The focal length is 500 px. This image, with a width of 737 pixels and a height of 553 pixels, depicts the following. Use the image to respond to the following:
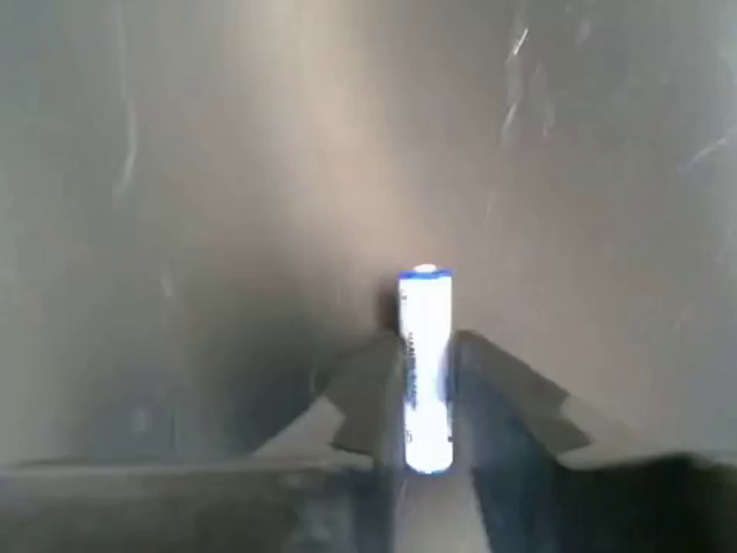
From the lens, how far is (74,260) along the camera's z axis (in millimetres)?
115

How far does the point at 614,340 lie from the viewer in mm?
135

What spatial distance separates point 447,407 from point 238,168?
0.08m

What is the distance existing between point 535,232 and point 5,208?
0.13 m

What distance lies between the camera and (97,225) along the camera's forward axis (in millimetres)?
117

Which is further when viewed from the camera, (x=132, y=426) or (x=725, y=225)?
(x=725, y=225)

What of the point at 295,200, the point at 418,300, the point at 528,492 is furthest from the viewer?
the point at 295,200

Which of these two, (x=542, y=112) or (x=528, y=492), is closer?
(x=528, y=492)

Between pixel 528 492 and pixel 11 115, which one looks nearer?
pixel 528 492

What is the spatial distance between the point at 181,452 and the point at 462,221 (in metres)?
0.09

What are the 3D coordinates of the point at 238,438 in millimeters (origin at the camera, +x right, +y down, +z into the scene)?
(-31, 38, 117)

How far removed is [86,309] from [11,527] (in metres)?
0.09

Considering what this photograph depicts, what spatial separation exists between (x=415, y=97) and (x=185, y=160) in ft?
0.20

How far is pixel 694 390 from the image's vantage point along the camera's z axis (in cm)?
13.7

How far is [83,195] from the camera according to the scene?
11.7 cm

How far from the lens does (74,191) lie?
117 millimetres

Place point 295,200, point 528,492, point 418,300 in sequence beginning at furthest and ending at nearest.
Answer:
point 295,200 > point 418,300 > point 528,492

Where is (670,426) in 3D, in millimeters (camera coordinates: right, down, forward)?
(84, 42, 135)

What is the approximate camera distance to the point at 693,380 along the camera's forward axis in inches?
5.42

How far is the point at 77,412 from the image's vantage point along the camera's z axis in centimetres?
11.3

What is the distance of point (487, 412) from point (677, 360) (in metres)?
0.09

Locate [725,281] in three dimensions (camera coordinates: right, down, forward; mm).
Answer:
(105, 2, 142)

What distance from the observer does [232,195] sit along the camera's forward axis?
0.12 meters
